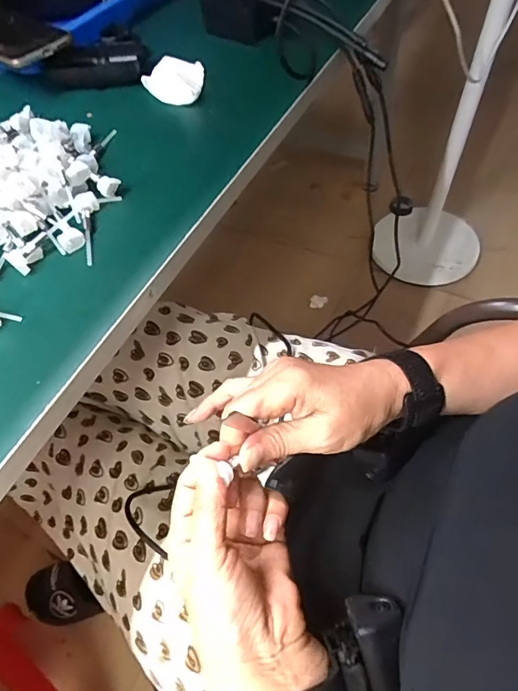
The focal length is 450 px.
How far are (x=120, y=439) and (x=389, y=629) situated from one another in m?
0.341

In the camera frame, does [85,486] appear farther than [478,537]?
Yes

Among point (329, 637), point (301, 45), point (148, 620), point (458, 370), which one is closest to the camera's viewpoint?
point (329, 637)

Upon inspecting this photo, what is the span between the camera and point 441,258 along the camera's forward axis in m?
1.155

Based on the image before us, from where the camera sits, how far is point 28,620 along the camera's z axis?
839 millimetres

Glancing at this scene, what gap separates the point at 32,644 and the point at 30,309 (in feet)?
2.571

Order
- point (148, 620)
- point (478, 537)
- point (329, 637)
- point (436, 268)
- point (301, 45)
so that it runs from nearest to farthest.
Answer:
point (478, 537) → point (329, 637) → point (148, 620) → point (301, 45) → point (436, 268)

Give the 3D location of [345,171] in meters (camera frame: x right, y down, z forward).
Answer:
(0.246, -0.496, 1.272)

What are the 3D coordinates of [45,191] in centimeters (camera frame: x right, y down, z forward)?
(-17.6, -12.7, 36.7)

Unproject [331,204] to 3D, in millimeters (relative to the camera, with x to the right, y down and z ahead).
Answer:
(213, -410, 1297)

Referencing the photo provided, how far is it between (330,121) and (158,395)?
1017mm

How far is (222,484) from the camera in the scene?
0.258 m

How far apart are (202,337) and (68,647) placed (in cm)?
73.3

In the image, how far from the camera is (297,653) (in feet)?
0.806

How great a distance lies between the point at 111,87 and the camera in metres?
0.485

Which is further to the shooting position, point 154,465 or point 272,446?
point 154,465

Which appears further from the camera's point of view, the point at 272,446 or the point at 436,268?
the point at 436,268

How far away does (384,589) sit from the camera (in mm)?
280

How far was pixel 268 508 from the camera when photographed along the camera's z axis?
28.5 cm

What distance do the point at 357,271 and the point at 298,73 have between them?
710mm

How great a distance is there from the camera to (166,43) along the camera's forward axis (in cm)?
51.8

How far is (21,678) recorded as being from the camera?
2.243 ft

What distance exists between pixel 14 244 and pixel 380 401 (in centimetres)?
29.8
